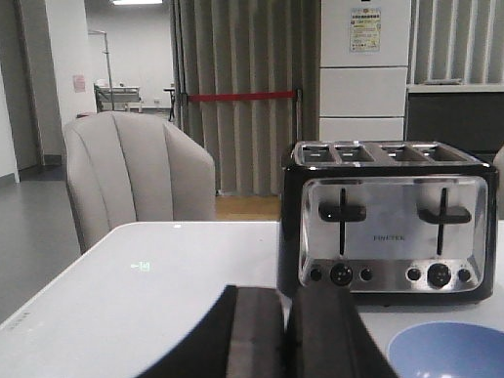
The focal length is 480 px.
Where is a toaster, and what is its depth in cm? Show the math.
Location: (390, 222)
Opposite edges: (281, 219), (496, 224)
Apparent span = √((496 - 281)² + (224 - 219)²) = 215 px
Physical span ≈ 25.3 cm
Distance from the camera = focal length · physical span / apparent span = 480 · 25.3 / 215 = 56.5 cm
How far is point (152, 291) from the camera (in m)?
0.641
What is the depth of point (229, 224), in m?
0.931
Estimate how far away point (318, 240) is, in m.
0.568
